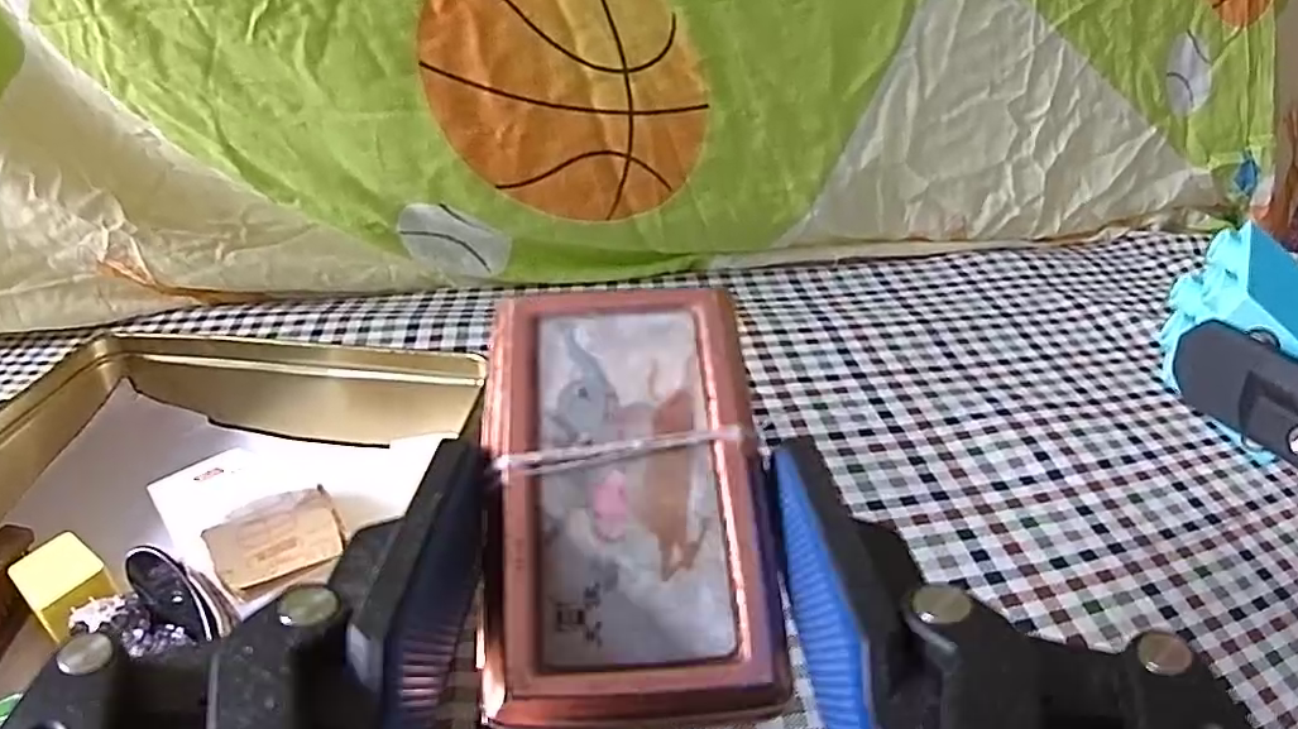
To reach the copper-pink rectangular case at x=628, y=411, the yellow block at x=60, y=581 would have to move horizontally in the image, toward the right.
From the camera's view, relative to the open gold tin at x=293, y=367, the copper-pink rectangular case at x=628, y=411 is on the right.
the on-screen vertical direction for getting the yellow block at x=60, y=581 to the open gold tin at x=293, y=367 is up
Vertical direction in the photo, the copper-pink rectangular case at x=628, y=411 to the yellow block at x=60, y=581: down.
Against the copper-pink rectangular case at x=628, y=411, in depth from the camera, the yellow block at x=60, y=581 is farther.
